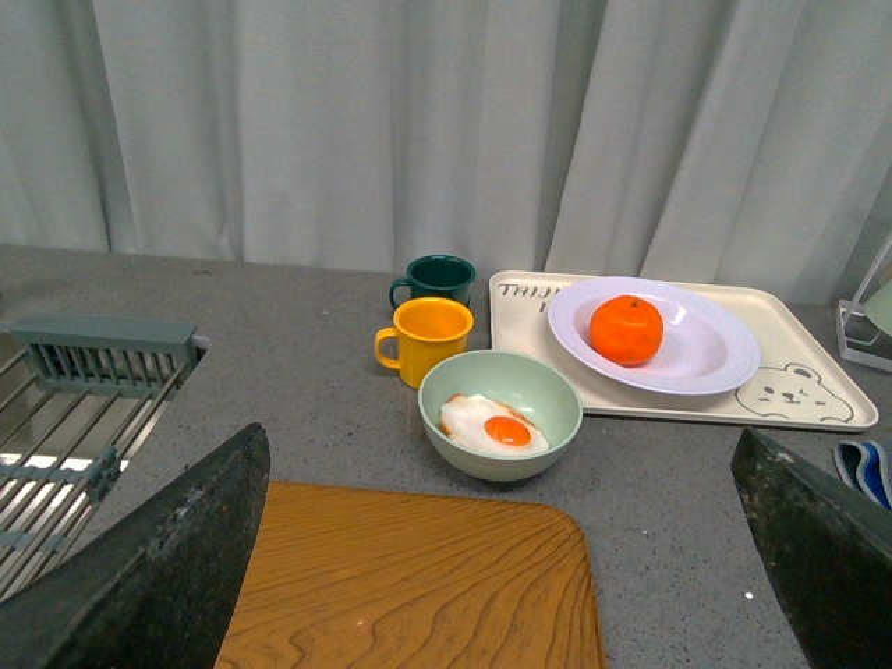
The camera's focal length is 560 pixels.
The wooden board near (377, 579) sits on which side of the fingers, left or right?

Confirmed: left.

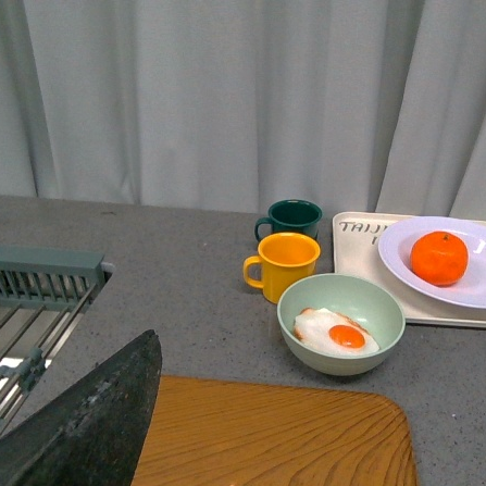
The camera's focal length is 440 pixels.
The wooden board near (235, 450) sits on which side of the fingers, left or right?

Confirmed: left.

